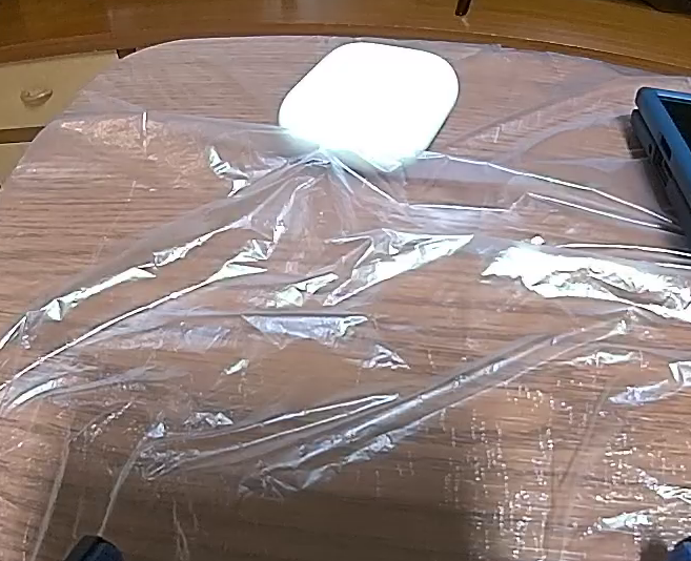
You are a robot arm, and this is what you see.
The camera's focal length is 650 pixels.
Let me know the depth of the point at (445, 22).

Looks like 93.5 centimeters.

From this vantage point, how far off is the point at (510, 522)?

That's 11.3 centimeters.

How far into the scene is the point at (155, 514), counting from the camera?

11.9 centimeters or so.

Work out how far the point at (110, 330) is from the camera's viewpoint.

It's about 14.8 centimeters away.

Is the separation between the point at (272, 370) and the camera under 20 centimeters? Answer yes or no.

yes

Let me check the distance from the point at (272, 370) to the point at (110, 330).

Around 4.2 centimeters.

